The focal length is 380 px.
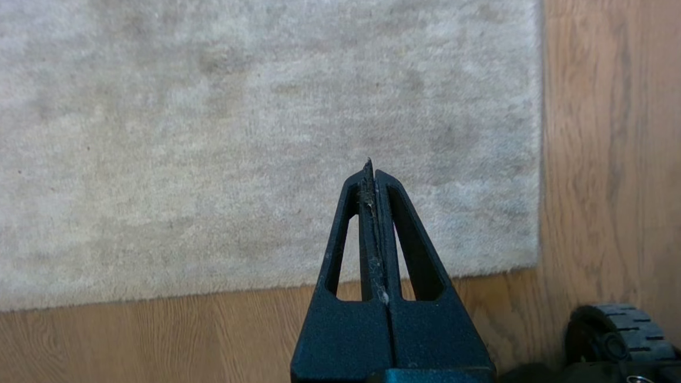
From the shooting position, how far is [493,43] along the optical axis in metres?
0.512

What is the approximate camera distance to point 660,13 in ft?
1.665

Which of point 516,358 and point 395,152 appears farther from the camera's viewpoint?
point 516,358

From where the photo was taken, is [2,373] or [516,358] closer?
[516,358]

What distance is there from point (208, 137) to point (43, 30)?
0.879ft

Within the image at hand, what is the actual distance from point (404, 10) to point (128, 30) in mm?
376

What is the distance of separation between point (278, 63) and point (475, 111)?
276 mm

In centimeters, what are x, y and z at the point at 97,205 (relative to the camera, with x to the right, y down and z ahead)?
(-36.4, 2.2, 56.5)

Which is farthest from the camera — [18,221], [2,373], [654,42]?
[2,373]

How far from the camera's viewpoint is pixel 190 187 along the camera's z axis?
1.816ft

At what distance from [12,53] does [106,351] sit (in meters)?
0.469

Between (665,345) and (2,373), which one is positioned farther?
(2,373)

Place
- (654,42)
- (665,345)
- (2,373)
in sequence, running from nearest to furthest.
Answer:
(665,345) < (654,42) < (2,373)

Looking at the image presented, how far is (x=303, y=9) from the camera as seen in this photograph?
51.4cm

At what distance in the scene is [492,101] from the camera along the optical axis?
1.708 ft

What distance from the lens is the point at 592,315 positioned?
0.508 meters

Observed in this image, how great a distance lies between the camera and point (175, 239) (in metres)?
0.567

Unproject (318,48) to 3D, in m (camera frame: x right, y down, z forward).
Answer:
(-0.030, -0.193, 0.520)

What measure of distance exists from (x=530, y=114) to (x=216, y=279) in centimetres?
50.8

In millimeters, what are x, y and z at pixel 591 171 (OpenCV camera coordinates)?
(355, -28, 537)

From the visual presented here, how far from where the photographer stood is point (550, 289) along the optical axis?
562mm

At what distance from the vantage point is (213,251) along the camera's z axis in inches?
22.25

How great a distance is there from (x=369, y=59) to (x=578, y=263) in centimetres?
42.2
